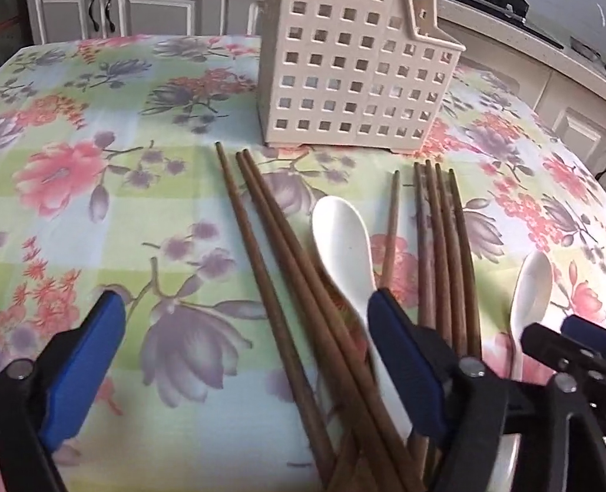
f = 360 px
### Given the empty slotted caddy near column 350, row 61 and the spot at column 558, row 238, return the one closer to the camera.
It looks like the empty slotted caddy near column 350, row 61 is nearer.

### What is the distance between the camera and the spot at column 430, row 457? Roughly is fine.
Approximately 0.14 meters.

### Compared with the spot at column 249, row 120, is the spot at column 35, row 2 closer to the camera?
no

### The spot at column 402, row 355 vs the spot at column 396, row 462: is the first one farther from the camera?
no

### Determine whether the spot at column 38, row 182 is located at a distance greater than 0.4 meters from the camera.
no

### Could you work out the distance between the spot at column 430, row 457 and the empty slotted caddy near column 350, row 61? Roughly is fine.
The distance is about 0.24 meters.

